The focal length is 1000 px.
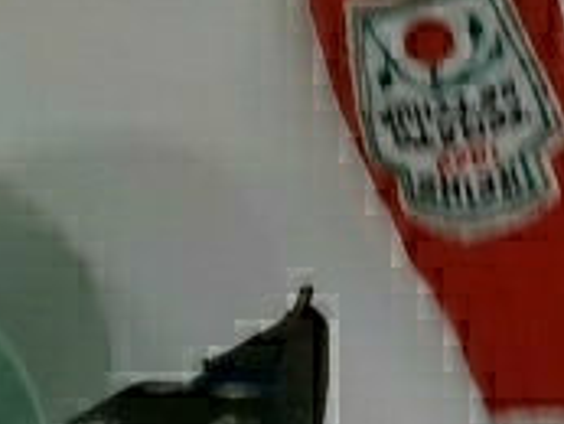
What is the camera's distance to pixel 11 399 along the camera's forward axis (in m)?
0.336

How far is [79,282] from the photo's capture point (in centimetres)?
33.1

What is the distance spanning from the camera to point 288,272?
1.078ft

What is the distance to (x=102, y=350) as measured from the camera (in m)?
0.329

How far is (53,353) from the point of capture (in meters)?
0.327

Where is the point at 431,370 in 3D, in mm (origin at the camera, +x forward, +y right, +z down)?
(324, 48, 51)

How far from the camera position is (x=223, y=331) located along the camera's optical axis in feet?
1.078

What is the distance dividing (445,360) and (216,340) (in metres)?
0.074

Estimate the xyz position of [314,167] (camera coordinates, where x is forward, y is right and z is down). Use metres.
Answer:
(0.332, 0.011, -0.015)

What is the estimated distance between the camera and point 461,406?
1.059 feet

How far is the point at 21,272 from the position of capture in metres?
0.330

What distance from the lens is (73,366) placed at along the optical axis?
328 mm

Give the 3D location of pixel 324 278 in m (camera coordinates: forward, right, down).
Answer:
(0.327, 0.014, 0.022)
